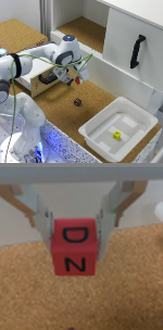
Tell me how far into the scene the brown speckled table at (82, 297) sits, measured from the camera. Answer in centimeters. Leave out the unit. 34.0
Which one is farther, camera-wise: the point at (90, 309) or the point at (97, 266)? point at (97, 266)
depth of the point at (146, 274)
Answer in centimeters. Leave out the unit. 38.2
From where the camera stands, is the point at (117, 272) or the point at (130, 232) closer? point at (117, 272)
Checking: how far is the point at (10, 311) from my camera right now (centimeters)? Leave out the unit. 31.8
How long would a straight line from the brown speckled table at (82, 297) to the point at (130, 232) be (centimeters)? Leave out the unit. 21.2
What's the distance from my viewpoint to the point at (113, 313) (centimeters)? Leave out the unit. 32.2
